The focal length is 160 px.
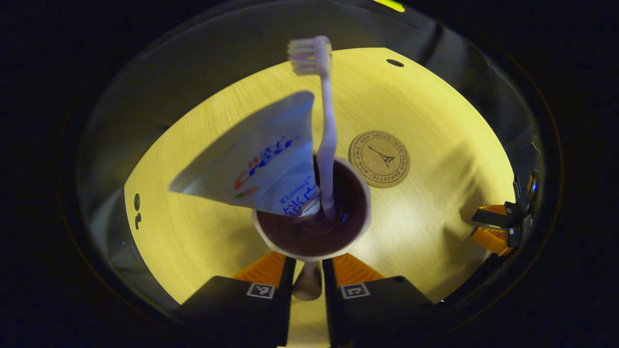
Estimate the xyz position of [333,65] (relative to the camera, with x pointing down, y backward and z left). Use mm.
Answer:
(-288, -259, -56)

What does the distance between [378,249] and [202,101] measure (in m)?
0.470

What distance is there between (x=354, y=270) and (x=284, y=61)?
44.1cm

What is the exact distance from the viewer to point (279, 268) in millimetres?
93

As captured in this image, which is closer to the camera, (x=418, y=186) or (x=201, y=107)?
(x=418, y=186)

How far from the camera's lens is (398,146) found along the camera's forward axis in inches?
7.75

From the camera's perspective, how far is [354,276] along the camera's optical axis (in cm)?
7.8

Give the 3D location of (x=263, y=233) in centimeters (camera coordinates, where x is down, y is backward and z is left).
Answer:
(4.0, -8.8, 2.8)

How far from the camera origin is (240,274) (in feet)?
0.256

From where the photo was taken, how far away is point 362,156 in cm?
19.6

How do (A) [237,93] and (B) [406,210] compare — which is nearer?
(B) [406,210]

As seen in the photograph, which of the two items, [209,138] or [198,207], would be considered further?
[209,138]

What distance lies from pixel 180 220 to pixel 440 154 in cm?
46.6

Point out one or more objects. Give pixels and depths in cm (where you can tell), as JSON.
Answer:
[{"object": "table", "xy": [425, 222], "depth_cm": 16.6}, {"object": "coaster", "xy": [379, 158], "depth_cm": 19.3}, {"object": "cup", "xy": [312, 220]}]

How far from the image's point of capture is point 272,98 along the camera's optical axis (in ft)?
0.790

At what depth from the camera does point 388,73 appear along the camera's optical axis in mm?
247

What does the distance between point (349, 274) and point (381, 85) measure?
0.344m

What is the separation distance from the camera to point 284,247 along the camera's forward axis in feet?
0.307
